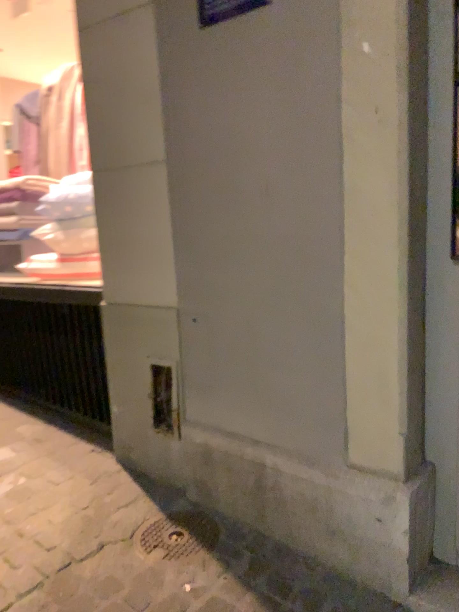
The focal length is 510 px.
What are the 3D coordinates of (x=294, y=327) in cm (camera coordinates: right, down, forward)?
(20, 9, 159)

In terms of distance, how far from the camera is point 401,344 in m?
1.44

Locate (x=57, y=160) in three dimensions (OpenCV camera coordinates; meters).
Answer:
(-1.10, -0.90, 3.31)

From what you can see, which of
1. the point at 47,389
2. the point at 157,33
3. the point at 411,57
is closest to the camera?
the point at 411,57

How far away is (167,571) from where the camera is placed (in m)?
1.58

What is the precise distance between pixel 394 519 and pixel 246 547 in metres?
0.52

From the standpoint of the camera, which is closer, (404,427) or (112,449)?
(404,427)

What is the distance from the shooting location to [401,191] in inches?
54.3

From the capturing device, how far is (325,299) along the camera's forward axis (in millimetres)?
1519

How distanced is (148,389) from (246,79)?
1212 millimetres

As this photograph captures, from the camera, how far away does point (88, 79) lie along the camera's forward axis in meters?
1.91

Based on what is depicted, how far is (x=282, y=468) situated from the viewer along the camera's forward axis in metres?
1.66

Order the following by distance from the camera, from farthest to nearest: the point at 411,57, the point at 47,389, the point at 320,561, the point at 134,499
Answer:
1. the point at 47,389
2. the point at 134,499
3. the point at 320,561
4. the point at 411,57

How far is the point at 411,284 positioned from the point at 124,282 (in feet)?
3.70

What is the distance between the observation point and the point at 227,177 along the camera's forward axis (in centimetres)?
169

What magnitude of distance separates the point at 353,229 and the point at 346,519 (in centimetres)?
87

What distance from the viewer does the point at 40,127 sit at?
3434mm

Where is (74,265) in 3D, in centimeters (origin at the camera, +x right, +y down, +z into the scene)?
(-81, -18, 270)

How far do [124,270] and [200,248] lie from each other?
1.37ft

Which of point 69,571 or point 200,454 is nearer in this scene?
point 69,571

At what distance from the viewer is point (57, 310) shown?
8.64 ft

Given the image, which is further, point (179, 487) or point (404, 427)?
point (179, 487)

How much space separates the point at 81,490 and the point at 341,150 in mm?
1557
